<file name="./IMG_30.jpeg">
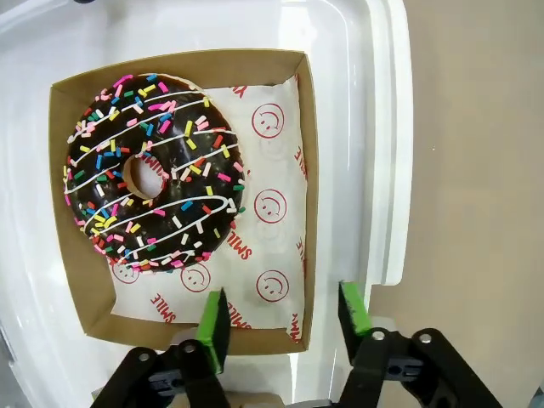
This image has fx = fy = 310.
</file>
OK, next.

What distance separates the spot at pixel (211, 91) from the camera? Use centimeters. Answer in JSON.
{"answer_cm": 15.0}
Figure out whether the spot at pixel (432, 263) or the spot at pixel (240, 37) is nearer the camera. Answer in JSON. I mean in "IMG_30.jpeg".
{"answer": "spot at pixel (240, 37)"}
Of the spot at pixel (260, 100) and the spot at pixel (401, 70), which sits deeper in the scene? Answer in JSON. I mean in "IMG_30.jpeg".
{"answer": "spot at pixel (260, 100)"}
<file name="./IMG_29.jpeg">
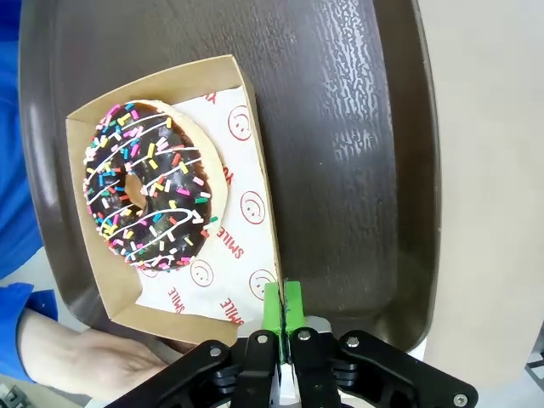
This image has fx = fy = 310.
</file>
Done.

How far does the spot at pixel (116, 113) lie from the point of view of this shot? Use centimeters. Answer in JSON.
{"answer_cm": 14.9}
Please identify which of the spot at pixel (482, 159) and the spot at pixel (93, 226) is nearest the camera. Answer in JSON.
{"answer": "spot at pixel (93, 226)"}
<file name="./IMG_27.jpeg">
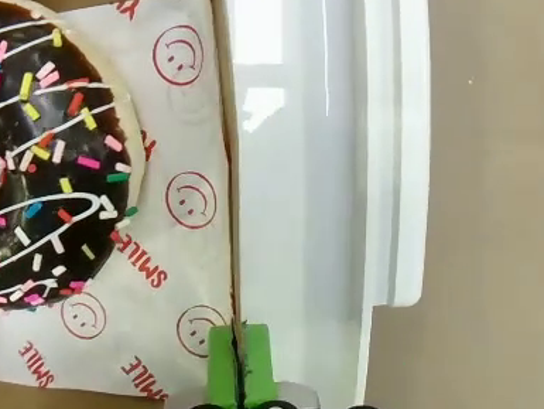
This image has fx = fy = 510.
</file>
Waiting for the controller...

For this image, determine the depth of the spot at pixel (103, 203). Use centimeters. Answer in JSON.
{"answer_cm": 12.7}
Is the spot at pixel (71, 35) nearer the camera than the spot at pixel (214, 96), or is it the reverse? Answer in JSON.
{"answer": "spot at pixel (71, 35)"}
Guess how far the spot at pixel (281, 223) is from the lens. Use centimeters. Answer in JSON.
{"answer_cm": 16.8}
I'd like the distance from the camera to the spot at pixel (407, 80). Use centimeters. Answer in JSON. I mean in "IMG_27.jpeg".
{"answer_cm": 13.7}
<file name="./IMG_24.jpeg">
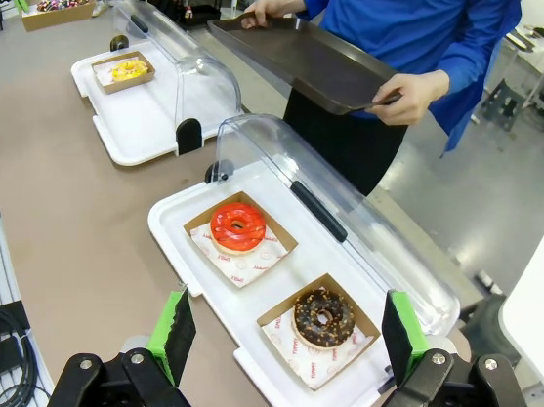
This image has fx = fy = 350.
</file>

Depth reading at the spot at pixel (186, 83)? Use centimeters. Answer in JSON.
{"answer_cm": 59.9}
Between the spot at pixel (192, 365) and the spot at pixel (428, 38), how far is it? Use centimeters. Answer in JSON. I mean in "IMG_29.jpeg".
{"answer_cm": 39.0}
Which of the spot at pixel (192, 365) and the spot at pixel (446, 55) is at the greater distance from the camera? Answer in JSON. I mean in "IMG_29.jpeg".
{"answer": "spot at pixel (446, 55)"}
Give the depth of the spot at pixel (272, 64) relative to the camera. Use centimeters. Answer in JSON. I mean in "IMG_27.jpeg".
{"answer_cm": 15.5}
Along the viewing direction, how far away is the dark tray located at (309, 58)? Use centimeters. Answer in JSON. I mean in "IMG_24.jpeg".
{"answer_cm": 66.0}
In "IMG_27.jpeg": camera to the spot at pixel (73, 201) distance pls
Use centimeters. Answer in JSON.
{"answer_cm": 12.3}
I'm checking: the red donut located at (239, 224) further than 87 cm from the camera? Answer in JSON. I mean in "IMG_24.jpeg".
{"answer": false}
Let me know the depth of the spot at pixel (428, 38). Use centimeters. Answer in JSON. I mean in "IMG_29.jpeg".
{"answer_cm": 29.5}
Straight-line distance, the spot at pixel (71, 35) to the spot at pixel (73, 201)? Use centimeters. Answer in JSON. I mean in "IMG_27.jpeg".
{"answer_cm": 4.4}
